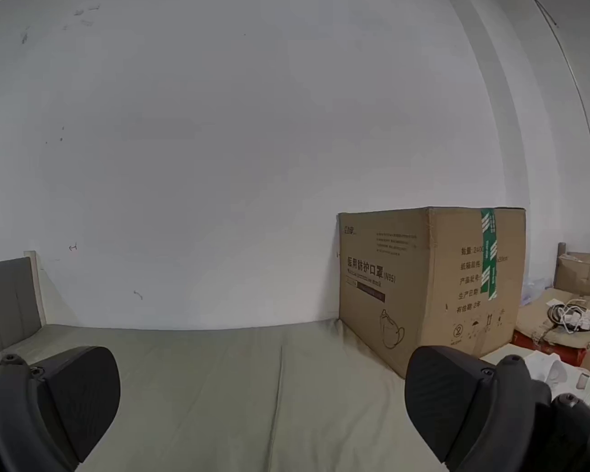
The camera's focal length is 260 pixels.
measured depth of the spot at <425, 68>	121.8 cm
shallower of the spot at <225, 239> and the spot at <450, 152>	The spot at <225, 239>
camera-nearest of the spot at <413, 123> and the spot at <96, 216>	The spot at <96, 216>
real distance the spot at <157, 233> to the spot at <154, 71>	78.1 cm
the spot at <450, 152> → the spot at <225, 239> length	130.8 cm
